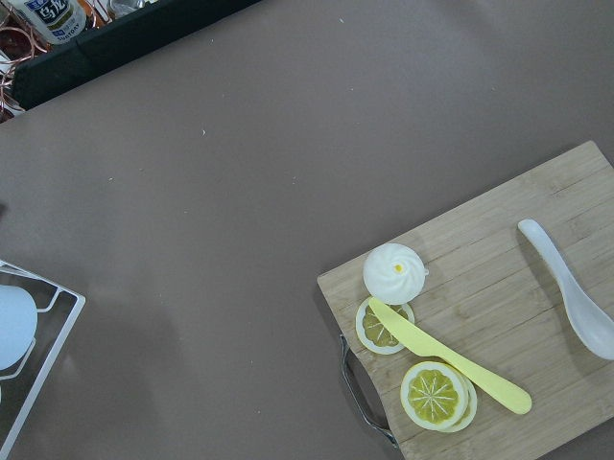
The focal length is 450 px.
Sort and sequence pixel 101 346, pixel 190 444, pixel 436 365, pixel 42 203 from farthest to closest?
pixel 42 203
pixel 101 346
pixel 190 444
pixel 436 365

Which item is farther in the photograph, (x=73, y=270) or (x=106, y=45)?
(x=106, y=45)

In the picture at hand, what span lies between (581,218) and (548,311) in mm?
104

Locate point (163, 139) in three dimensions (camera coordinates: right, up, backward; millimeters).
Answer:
(-170, 110, -527)

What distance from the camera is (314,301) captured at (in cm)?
46.6

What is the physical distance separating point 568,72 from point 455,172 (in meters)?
0.183

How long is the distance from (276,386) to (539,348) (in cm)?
25.7

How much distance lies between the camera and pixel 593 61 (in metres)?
0.512

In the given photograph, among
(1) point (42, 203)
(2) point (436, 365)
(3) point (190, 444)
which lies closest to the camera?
(2) point (436, 365)

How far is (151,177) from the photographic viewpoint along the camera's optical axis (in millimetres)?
515

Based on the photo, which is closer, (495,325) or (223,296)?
(495,325)

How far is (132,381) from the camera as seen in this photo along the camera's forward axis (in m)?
0.459

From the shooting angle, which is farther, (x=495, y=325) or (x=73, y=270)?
(x=73, y=270)

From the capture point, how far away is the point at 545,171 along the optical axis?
47.0 centimetres

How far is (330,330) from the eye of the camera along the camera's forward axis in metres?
0.458

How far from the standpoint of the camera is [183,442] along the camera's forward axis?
44.0cm

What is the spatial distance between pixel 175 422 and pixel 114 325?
120mm

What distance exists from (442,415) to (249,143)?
0.348m

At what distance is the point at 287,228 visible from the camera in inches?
19.23

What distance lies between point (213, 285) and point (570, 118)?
436mm

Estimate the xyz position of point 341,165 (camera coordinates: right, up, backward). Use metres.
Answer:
(0.038, 0.076, -0.503)

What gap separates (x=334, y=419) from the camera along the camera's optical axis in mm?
435

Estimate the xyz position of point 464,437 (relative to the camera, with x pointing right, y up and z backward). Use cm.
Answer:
(14.4, -18.8, -40.8)
